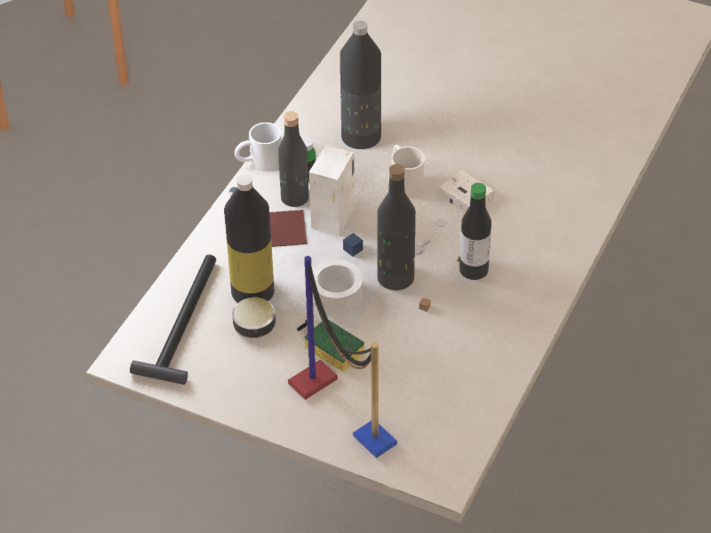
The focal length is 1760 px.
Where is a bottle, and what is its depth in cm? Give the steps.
Location: (475, 236)
Edge pixels: (462, 230), (491, 232)
Size in pixels = sqrt((491 - 462)^2 + (232 - 230)^2) = 29 px
True size ≈ 5.8 cm
Distance = focal length * true size / size in pixels = 1760 * 5.8 / 29 = 352.0 cm
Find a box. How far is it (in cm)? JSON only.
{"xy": [461, 190], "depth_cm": 373.7}
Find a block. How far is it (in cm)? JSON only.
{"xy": [353, 244], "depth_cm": 362.4}
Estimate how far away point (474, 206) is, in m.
3.465
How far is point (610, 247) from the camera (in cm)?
471.2
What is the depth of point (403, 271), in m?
3.538
